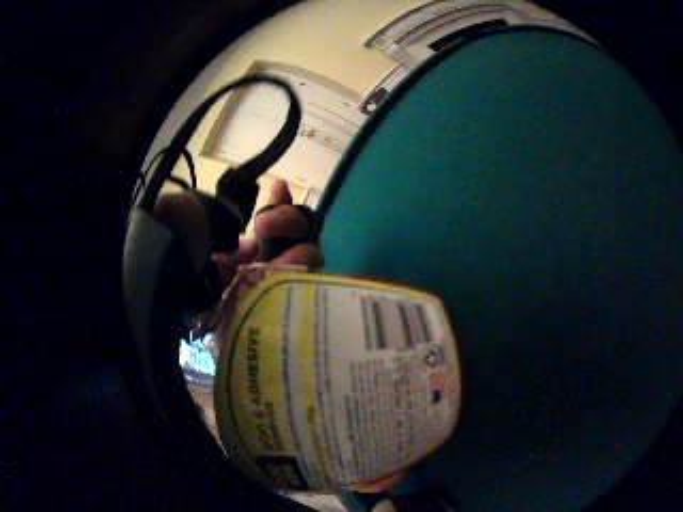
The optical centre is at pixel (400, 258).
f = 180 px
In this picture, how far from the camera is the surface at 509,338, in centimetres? 7.0
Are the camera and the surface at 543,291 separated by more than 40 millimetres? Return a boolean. true
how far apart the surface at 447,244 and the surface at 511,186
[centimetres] 6.0
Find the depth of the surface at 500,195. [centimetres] 9.6
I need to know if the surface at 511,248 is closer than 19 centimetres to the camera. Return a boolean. true
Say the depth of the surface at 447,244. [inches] 4.7
